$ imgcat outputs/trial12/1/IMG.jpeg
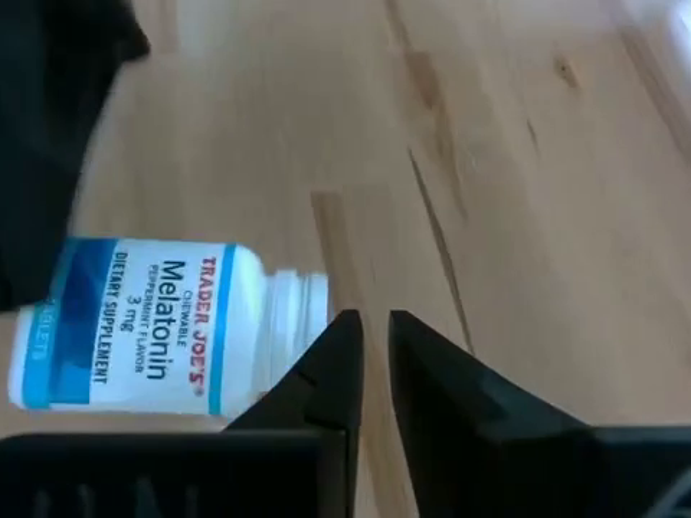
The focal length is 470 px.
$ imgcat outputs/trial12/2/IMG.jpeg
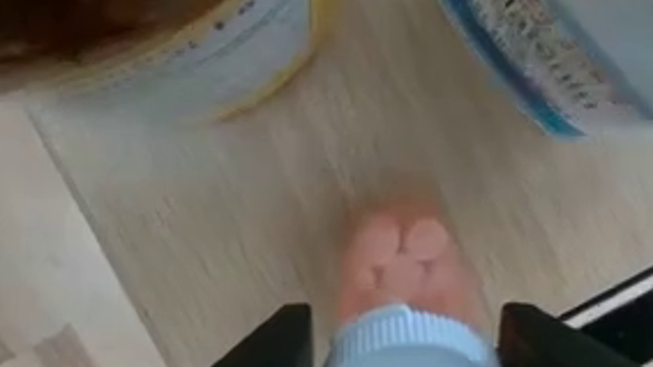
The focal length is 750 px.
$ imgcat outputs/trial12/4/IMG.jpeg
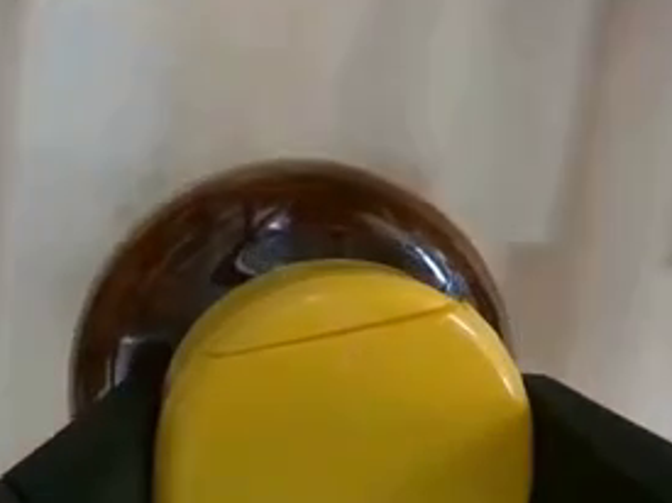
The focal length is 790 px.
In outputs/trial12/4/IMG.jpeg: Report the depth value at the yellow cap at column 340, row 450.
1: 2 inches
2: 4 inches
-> 2: 4 inches
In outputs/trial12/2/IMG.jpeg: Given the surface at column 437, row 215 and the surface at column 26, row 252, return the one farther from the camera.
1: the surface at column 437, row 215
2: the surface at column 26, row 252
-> 2: the surface at column 26, row 252
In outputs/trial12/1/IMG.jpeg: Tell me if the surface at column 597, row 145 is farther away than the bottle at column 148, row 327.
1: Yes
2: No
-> 1: Yes
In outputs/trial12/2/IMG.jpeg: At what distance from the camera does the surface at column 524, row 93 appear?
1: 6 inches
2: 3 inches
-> 1: 6 inches
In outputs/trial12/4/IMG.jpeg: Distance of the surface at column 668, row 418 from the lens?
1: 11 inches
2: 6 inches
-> 1: 11 inches
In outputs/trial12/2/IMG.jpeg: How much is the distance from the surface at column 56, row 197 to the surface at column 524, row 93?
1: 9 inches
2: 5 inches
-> 1: 9 inches
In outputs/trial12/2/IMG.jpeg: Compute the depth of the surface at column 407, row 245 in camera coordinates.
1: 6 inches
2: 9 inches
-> 1: 6 inches
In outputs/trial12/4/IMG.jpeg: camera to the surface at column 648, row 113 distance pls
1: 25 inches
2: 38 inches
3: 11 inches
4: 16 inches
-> 3: 11 inches
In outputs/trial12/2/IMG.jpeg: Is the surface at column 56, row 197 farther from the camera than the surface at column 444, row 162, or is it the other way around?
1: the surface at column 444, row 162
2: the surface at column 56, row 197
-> 2: the surface at column 56, row 197
